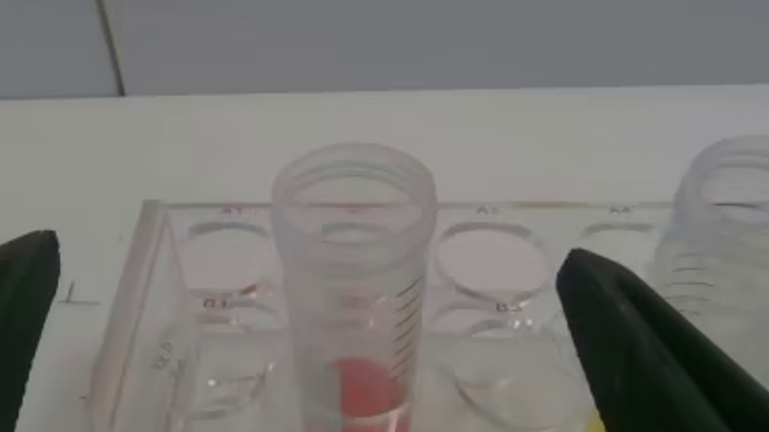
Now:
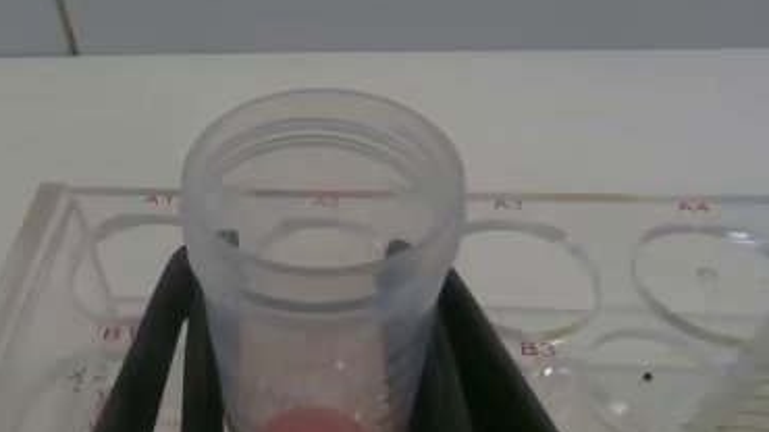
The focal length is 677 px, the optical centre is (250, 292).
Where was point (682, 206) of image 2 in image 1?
[612, 209]
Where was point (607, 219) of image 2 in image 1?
[559, 217]
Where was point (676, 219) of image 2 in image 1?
[612, 216]
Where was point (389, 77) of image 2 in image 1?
[386, 111]
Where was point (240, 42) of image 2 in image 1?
[264, 84]
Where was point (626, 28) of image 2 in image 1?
[575, 68]
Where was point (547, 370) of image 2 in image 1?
[516, 322]
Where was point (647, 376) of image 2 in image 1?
hidden
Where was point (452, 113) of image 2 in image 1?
[437, 138]
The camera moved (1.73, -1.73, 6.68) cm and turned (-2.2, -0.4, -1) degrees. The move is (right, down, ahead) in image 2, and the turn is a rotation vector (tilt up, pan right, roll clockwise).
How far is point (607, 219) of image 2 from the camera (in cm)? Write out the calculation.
Match in image 1: (559, 217)
Lens distortion: small
With the camera's turn undone = (559, 217) rotated by (2.2, 0.4, 1) degrees = (568, 196)
Disparity in x = 568 - 607 = -39 px
Pixels from centre = 568 - 250 = 318 px
Depth = (focal length × move right - pixels from centre × move ahead) / disparity = (677 × 1.73 - 318 × 6.68) / (-39) = (1171.21 - 2124.24) / (-39) = -953.03 / (-39) = 24.4 cm
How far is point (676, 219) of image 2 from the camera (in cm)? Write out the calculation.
Match in image 1: (612, 216)
Lens distortion: small
With the camera's turn undone = (612, 216) rotated by (2.2, 0.4, 1) degrees = (621, 196)
Disparity in x = 621 - 676 = -55 px
Pixels from centre = 621 - 250 = 371 px
Depth = (focal length × move right - pixels from centre × move ahead) / disparity = (677 × 1.73 - 371 × 6.68) / (-55) = (1171.21 - 2478.28) / (-55) = -1307.07 / (-55) = 23.8 cm
